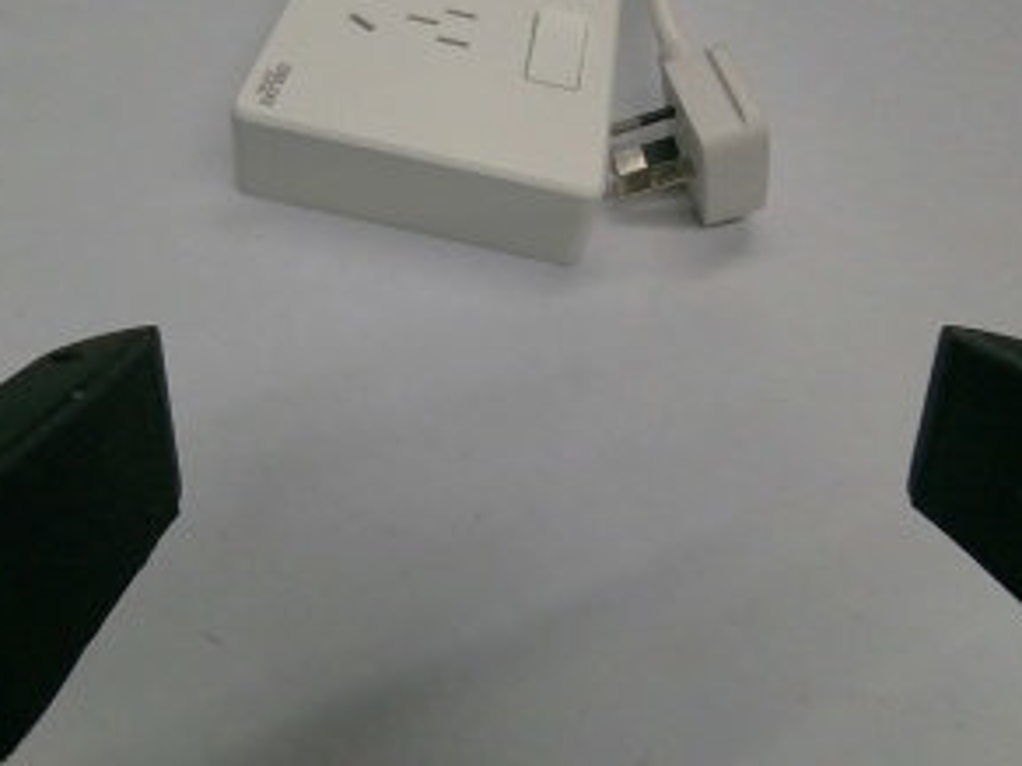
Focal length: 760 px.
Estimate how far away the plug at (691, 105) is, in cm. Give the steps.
Physical size ≈ 3.4 cm
Edge pixels: (691, 54), (691, 194)
Size in the image = 194 − 54 = 140 px
Distance from the camera = focal length × physical size / size in the image = 760 × 3.4 / 140 = 18.5 cm
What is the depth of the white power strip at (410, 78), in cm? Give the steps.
Physical size ≈ 8.5 cm
Edge pixels: (257, 65), (609, 96)
Size in the image = √((609 − 257)² + (96 − 65)²) = 353 px
Distance from the camera = focal length × physical size / size in the image = 760 × 8.5 / 353 = 18.3 cm
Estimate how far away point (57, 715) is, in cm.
12.1
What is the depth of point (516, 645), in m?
0.138
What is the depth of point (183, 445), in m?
0.149
